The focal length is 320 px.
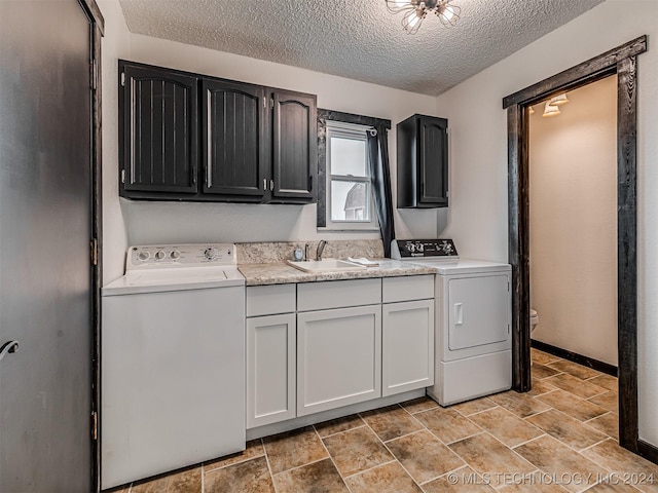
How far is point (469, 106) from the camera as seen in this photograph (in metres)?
2.84

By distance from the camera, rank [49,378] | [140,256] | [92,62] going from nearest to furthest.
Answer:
[49,378] < [92,62] < [140,256]

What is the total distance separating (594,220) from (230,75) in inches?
127

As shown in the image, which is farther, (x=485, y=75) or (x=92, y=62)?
(x=485, y=75)

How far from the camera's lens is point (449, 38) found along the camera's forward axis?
2223 millimetres

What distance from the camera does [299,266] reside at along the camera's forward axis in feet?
7.25

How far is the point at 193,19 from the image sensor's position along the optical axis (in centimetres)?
204

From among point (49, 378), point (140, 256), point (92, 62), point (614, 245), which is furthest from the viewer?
point (614, 245)

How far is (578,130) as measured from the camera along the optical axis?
9.34ft

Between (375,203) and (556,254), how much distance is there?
1811 millimetres

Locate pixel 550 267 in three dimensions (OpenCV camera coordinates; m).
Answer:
(2.16, 0.21, 3.14)

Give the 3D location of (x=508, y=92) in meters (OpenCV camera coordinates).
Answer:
(1.38, -1.18, 2.48)

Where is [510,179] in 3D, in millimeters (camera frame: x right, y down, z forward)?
(1373, -510, 2441)

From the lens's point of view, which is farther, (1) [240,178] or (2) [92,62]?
(1) [240,178]

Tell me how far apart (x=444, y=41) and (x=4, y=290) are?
8.78 ft

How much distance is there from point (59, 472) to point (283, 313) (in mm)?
1061

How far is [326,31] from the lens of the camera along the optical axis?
2.15 metres

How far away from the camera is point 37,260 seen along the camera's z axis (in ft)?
3.31

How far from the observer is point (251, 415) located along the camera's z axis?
177cm

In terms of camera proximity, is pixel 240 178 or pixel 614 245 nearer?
pixel 240 178

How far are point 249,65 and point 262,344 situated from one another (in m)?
2.11

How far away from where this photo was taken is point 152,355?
5.03 feet

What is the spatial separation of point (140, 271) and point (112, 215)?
16.2 inches
